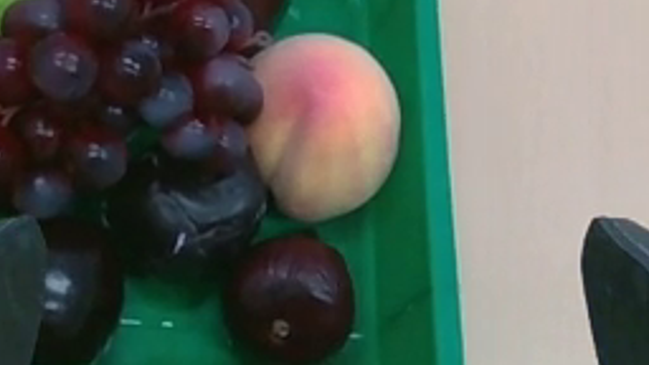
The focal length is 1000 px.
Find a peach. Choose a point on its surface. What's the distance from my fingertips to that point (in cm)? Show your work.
Where the fingertips would meet: at (312, 239), depth ~ 14.9 cm
Peach: at (325, 135), depth ~ 37.7 cm
Forward = object depth - fingertip depth = 37.7 - 14.9 = 22.8 cm
Right of the fingertips ~ -0.4 cm
Down from the fingertips ~ -1.4 cm
Total distance = sqrt(forward**2 + right**2 + down**2) = sqrt(22.8**2 + (-0.4)**2 + (-1.4)**2) = 22.8 cm
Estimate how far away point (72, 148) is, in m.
0.32
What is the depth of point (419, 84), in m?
0.41
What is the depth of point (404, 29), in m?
0.44
